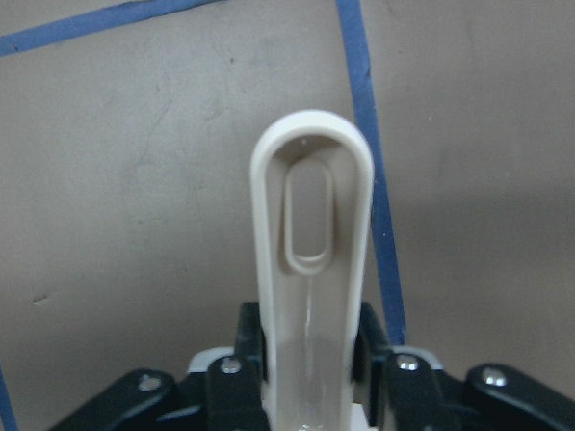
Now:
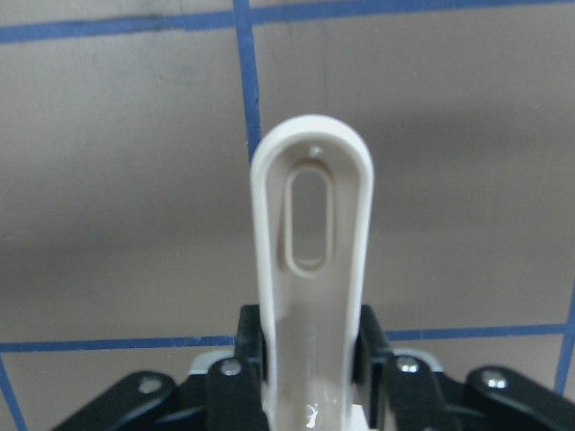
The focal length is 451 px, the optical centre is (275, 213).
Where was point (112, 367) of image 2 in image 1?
out of view
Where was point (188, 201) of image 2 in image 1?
hidden
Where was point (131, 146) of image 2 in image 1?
[195, 160]
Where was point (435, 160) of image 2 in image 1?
out of view
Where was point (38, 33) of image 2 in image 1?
[76, 26]
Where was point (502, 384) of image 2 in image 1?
on the gripper
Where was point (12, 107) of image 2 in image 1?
[46, 127]
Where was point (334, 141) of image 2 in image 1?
moved
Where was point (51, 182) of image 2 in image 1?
[94, 222]
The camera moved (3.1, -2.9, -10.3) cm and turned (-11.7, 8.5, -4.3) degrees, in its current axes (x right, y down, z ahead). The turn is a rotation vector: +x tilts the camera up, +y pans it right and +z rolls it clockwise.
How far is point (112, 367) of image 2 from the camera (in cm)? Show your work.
Same point in image 1: out of view, so can't triangulate
Estimated depth ≈ 38.2 cm
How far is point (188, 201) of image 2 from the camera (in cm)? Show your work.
Same point in image 1: hidden, so can't triangulate
Estimated depth ≈ 32.6 cm
